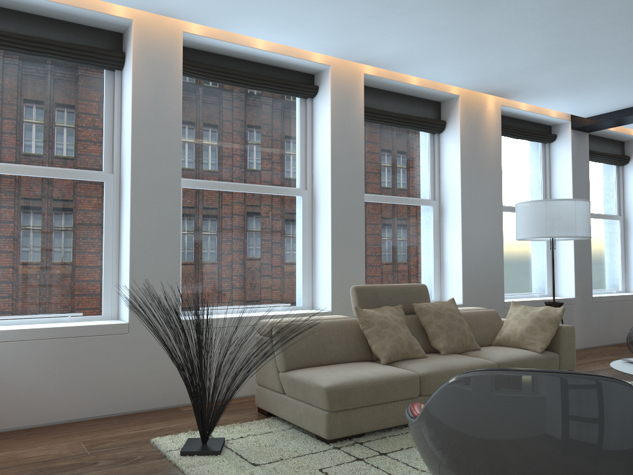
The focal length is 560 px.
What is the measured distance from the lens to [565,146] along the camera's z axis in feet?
24.3

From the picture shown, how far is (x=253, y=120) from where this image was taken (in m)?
5.23

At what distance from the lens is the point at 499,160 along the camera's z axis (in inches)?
257

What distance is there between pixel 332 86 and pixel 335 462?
347cm

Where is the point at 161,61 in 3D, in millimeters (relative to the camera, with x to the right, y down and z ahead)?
(-1230, -1390, 4397)

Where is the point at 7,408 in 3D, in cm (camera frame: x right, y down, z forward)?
(-208, 115, 372)

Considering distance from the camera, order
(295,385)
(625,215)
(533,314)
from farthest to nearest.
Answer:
(625,215) > (533,314) > (295,385)

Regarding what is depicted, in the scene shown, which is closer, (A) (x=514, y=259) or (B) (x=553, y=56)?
(B) (x=553, y=56)

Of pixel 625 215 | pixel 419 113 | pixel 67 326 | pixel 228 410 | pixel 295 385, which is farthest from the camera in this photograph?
pixel 625 215

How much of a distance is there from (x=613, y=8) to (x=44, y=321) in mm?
4833

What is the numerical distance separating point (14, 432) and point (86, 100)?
2510 mm

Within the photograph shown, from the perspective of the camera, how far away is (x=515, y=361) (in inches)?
170

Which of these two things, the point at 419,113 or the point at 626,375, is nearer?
the point at 626,375

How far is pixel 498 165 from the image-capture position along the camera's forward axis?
653 cm

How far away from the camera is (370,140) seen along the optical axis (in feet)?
19.6

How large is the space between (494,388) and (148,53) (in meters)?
3.84

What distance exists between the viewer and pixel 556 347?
4.67 meters

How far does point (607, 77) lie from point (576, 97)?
0.67 m

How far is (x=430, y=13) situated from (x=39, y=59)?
300 cm

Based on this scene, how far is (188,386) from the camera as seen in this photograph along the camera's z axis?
327 centimetres

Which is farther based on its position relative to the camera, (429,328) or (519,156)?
(519,156)

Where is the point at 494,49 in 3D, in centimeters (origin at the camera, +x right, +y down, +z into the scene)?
(157, -165, 490)

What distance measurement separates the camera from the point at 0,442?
3.47 m
